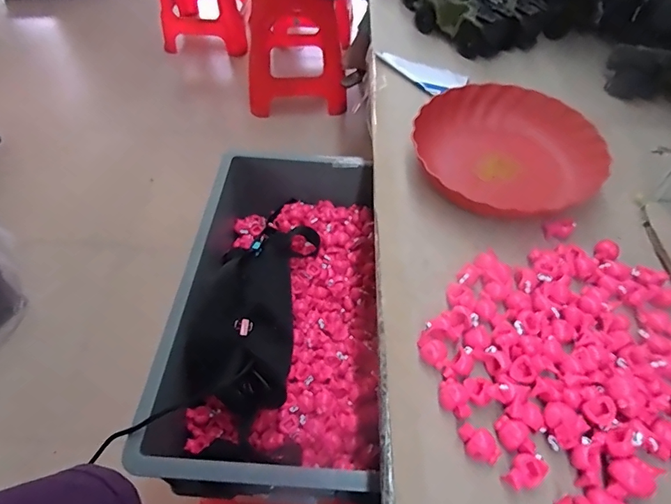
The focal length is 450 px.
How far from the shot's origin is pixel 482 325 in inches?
18.02

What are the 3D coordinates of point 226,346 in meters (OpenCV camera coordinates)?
(-0.133, 0.116, 0.547)

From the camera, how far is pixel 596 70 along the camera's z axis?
2.530 feet

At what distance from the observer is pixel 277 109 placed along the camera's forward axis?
6.151ft

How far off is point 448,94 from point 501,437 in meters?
0.466

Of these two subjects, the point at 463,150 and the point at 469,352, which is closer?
the point at 469,352

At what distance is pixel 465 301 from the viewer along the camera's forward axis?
465 mm

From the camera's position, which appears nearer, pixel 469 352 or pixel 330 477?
pixel 469 352

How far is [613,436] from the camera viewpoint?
38.1 centimetres

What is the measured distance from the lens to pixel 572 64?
0.771 m

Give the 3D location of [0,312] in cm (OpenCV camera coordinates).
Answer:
(-84.9, 15.3, 113.9)

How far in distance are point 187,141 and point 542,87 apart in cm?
182.6

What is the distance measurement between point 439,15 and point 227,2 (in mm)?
1700

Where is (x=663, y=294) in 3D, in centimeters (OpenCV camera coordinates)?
(35.2, 4.6, 48.3)

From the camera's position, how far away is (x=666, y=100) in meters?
0.725

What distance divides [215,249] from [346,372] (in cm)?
27.1

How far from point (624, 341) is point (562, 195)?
213 millimetres

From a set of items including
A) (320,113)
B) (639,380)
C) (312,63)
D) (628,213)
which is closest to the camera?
(639,380)

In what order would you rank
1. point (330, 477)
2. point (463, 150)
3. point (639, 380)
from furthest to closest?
1. point (463, 150)
2. point (330, 477)
3. point (639, 380)

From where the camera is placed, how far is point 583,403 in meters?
0.399

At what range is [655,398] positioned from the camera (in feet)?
1.341

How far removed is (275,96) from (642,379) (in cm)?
169.5

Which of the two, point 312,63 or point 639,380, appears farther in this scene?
point 312,63
